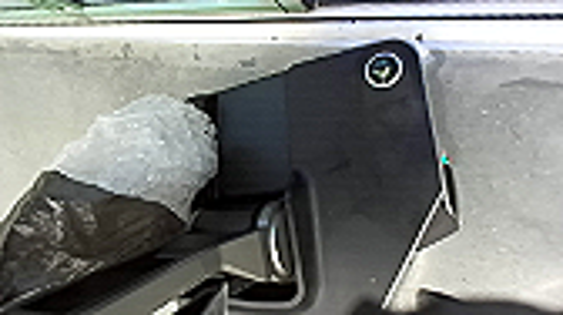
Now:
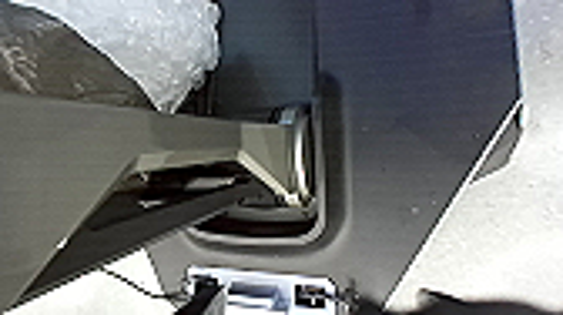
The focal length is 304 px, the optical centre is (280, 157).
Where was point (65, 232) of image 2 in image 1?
out of view
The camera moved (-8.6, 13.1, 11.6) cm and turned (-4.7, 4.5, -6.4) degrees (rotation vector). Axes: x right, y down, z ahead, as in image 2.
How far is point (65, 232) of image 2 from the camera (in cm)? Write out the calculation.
In image 1: out of view, so can't triangulate
Estimated depth ~ 12.0 cm
